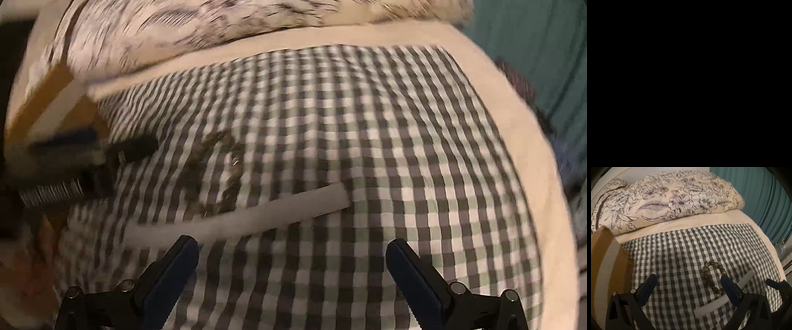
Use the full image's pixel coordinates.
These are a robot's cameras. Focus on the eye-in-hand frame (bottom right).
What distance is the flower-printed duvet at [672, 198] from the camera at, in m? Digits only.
0.252
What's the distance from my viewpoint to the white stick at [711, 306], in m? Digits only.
0.134
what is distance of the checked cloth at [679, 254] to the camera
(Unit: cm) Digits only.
21.5
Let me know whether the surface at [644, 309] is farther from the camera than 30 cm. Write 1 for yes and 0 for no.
0
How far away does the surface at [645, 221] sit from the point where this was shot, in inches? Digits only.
10.4
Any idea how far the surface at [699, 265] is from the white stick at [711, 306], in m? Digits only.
0.106
